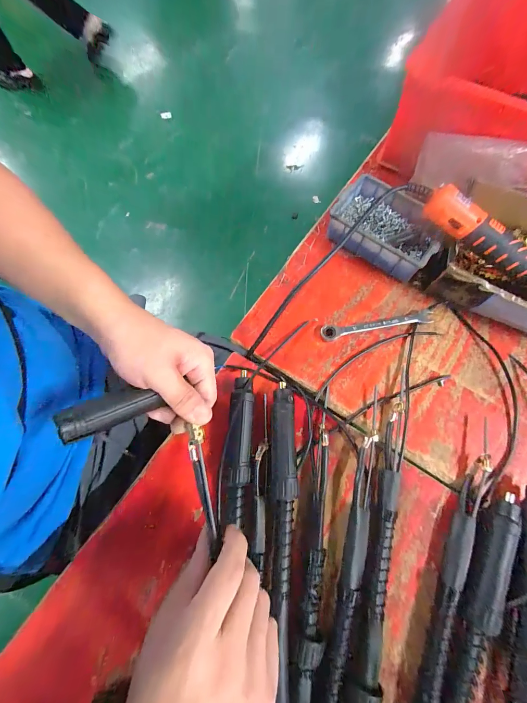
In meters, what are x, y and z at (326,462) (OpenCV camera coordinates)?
(0.073, 0.124, 0.341)

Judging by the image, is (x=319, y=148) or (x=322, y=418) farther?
(x=319, y=148)

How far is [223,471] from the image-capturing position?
1.054ft

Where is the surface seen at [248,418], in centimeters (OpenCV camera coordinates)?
(-1.5, 7.2, 33.4)

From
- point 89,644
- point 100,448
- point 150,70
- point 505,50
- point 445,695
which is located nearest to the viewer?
point 445,695

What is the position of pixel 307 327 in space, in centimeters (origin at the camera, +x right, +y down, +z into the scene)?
(6.0, -3.3, 39.3)

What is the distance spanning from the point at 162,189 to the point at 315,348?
5.496 feet

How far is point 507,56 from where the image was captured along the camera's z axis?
1.629 feet

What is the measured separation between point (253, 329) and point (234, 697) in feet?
1.026

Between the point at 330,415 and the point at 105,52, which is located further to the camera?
the point at 105,52

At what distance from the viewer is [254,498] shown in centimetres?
31.1

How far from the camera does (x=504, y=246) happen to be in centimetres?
33.8

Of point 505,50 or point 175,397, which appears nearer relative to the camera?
point 175,397

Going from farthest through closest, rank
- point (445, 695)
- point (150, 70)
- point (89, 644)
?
1. point (150, 70)
2. point (89, 644)
3. point (445, 695)

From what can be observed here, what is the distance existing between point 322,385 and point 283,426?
7.3 centimetres

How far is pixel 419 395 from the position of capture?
1.188ft

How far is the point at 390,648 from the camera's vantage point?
0.290 meters

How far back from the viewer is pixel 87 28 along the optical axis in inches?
70.73

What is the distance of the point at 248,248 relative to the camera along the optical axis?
1413 mm

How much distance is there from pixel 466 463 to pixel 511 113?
424 millimetres

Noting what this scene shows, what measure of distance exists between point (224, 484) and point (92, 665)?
0.605ft

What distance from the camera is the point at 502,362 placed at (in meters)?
0.375

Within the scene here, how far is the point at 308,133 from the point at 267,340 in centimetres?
197.2
